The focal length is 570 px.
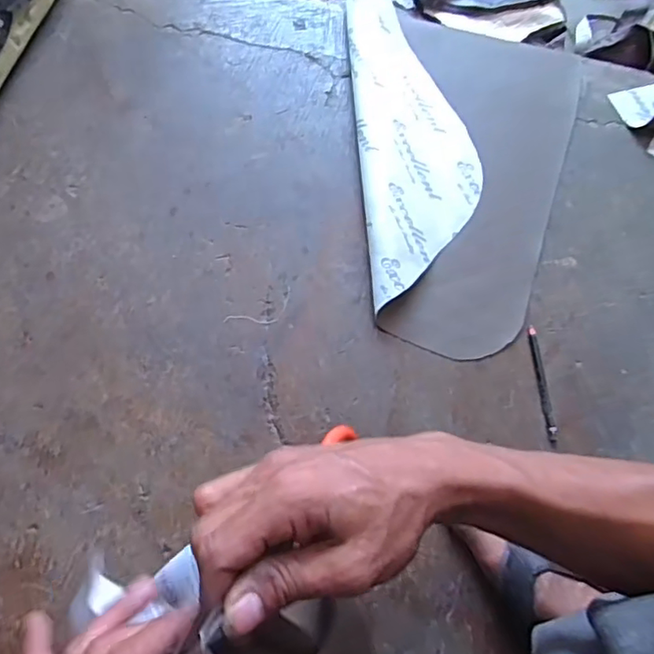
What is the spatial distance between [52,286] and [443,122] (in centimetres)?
51.7

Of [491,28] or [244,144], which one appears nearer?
[244,144]

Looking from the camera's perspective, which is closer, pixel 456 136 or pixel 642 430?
pixel 642 430

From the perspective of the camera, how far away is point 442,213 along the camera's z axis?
680mm

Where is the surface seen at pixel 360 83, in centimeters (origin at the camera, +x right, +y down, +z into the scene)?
(4.0, -31.2, 69.9)

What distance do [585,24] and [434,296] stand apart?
52.9 centimetres

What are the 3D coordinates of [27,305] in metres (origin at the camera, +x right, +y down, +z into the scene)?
(-0.339, -0.026, 0.613)

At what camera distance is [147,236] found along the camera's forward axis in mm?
650

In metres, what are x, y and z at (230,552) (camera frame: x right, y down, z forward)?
(-0.047, 0.102, 0.274)

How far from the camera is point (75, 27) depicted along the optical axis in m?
0.708

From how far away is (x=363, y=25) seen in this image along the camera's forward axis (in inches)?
28.20

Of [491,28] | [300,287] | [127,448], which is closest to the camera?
[127,448]

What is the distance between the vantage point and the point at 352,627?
0.341 metres

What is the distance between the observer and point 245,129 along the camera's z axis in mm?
699

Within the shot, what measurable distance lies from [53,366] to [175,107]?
356 millimetres

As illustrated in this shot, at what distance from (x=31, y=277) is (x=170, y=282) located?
6.30 inches

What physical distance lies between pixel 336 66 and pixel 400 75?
0.086m

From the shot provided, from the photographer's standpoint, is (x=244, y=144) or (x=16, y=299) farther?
(x=244, y=144)

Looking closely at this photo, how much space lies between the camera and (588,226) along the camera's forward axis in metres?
0.697

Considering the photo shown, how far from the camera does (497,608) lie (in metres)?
0.576

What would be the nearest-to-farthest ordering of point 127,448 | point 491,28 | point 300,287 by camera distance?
point 127,448
point 300,287
point 491,28

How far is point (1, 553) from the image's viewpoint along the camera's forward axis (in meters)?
0.548

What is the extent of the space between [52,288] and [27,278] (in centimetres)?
3.3
